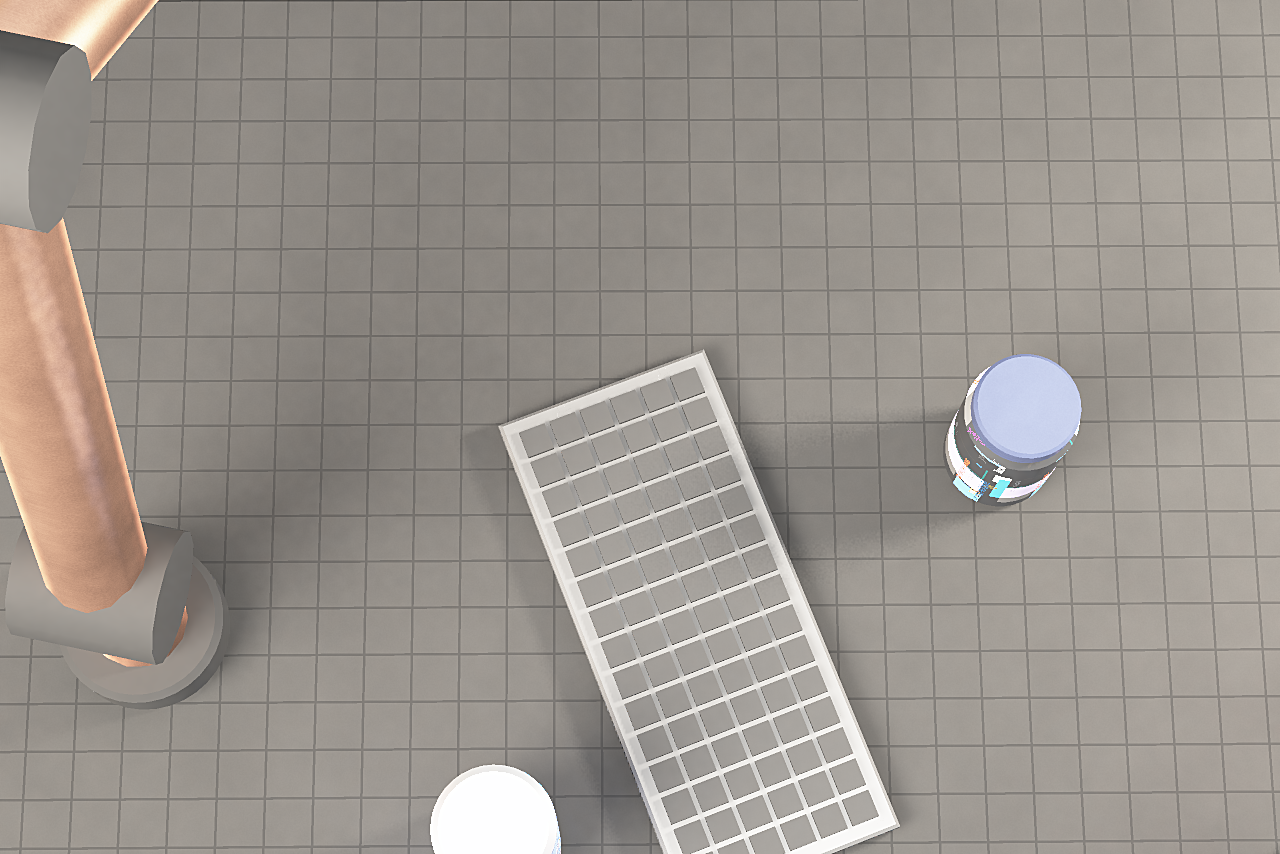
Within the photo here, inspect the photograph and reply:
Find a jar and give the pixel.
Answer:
[1012, 430]

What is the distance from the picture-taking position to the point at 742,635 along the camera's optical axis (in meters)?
1.424

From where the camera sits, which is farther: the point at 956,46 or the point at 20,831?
the point at 956,46

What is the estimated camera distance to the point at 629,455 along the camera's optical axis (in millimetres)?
1453

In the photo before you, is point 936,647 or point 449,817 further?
point 936,647

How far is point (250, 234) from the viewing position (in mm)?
1499

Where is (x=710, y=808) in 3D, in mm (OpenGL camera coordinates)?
(40, -215, -1399)

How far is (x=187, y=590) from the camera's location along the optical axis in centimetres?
133.0

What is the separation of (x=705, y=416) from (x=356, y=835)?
31.4cm

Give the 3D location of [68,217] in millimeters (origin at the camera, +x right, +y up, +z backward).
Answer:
(-345, 127, -1500)

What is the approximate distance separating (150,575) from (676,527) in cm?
32.3

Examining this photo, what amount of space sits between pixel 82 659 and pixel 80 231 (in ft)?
0.884

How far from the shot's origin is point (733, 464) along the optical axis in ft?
4.754

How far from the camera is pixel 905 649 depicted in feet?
4.725

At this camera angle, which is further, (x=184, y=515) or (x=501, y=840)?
(x=184, y=515)

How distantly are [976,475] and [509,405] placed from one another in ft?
0.916

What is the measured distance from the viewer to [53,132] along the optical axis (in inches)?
36.35

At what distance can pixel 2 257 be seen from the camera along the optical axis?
0.973 meters
